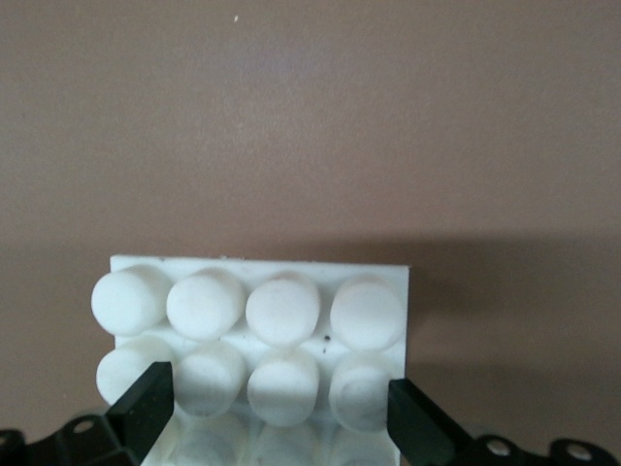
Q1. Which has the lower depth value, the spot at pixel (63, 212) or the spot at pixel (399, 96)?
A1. the spot at pixel (399, 96)

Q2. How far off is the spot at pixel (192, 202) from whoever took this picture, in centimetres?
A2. approx. 17.6 cm

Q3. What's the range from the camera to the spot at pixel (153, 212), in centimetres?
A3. approx. 17.9 cm

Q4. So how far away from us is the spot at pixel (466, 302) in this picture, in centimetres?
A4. approx. 16.4 cm

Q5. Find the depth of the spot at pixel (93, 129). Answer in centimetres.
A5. approx. 17.9 cm

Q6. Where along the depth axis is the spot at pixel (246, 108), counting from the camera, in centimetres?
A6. approx. 16.9 cm

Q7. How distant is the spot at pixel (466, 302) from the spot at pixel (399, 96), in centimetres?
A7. approx. 9.4 cm

